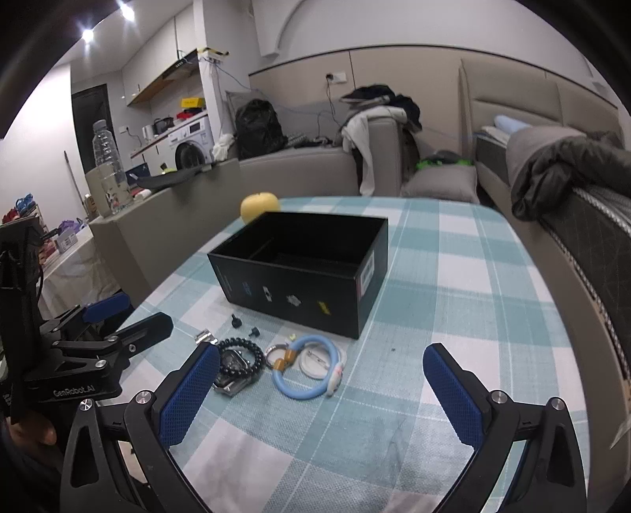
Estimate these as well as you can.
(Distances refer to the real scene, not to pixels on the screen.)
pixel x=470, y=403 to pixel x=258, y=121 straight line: 72 in
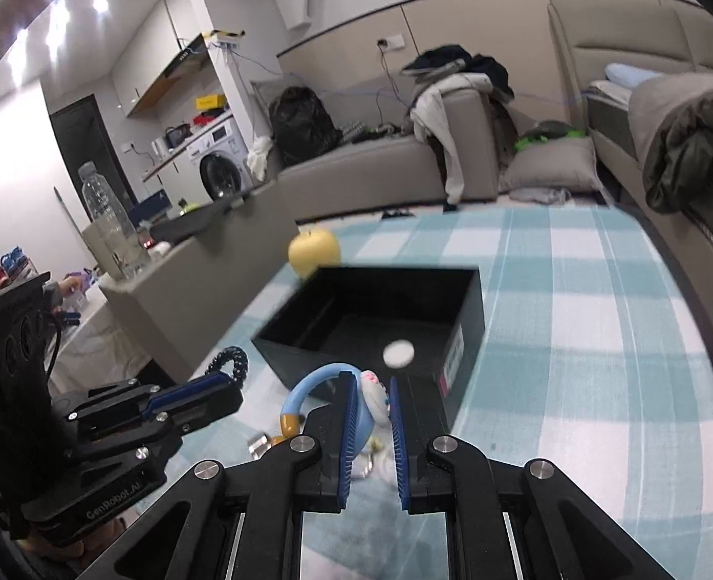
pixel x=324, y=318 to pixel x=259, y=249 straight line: 11 in
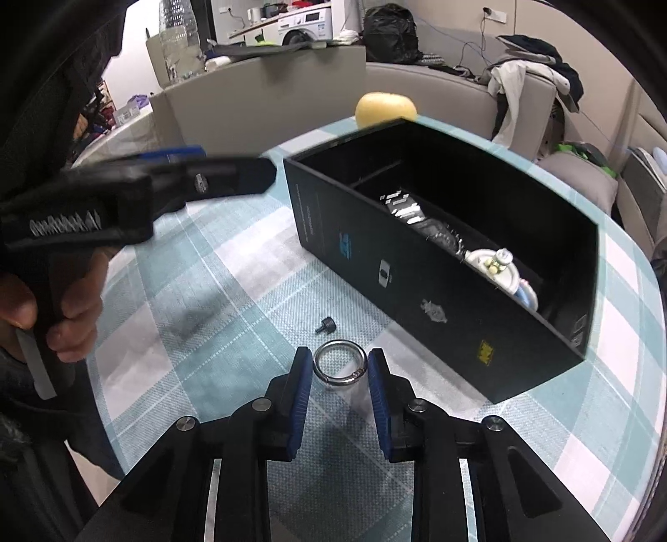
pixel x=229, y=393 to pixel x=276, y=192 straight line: 7 in
